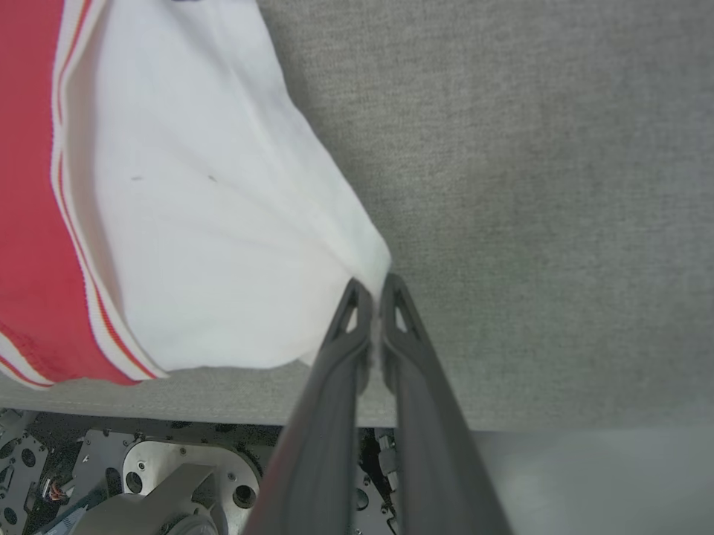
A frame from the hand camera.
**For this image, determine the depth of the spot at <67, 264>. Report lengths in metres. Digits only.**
0.160

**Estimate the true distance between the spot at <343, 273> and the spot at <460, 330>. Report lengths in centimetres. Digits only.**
5.1

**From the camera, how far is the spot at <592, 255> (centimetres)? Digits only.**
12.4

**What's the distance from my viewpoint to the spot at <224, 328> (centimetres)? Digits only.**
15.3

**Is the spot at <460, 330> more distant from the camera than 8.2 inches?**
nope

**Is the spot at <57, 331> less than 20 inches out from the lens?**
yep

